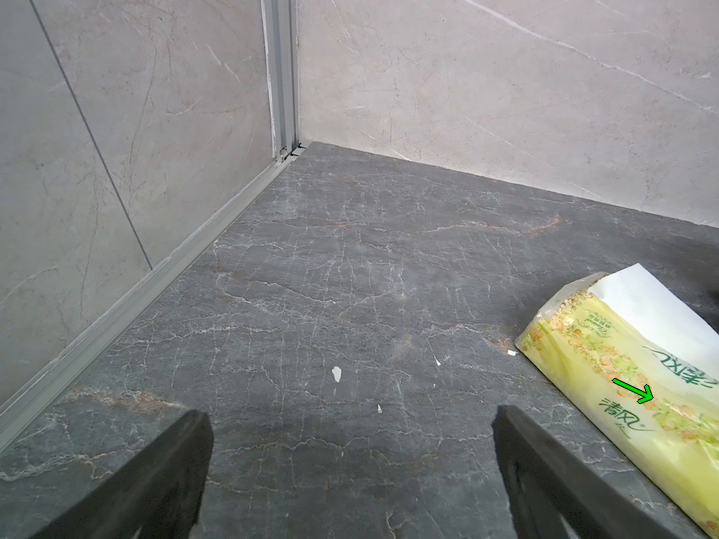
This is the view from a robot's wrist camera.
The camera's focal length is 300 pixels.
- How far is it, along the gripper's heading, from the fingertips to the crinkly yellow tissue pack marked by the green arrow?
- Approximately 5.0 centimetres
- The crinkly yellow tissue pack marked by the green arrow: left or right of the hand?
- Right
